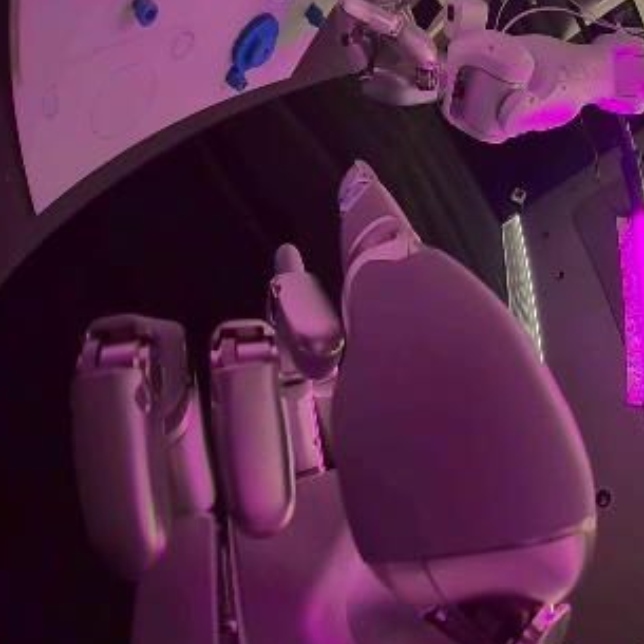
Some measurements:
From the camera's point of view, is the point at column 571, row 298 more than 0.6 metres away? Yes
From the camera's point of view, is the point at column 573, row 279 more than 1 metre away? Yes
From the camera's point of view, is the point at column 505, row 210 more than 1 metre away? Yes
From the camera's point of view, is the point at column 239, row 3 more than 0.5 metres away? No
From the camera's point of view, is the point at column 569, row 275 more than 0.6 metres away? Yes
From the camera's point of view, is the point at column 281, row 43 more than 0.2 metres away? Yes
